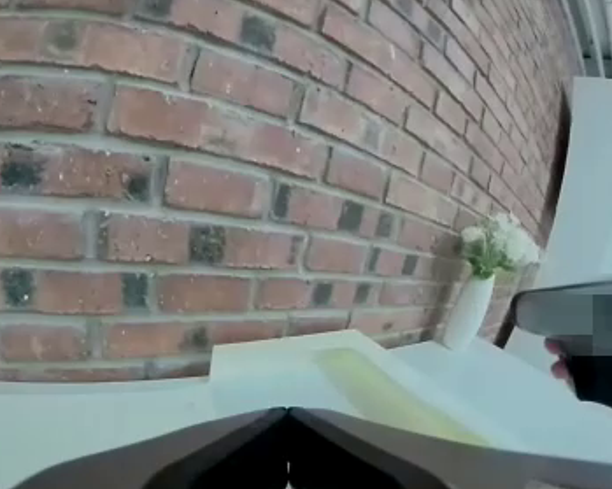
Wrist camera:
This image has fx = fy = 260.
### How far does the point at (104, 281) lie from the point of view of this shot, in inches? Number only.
8.6

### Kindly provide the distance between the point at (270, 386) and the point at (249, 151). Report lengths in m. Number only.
0.270

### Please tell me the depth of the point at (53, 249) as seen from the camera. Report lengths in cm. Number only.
18.7

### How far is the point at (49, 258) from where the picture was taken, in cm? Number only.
18.6

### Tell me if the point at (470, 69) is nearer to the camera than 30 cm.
no

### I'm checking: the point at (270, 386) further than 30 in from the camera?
no

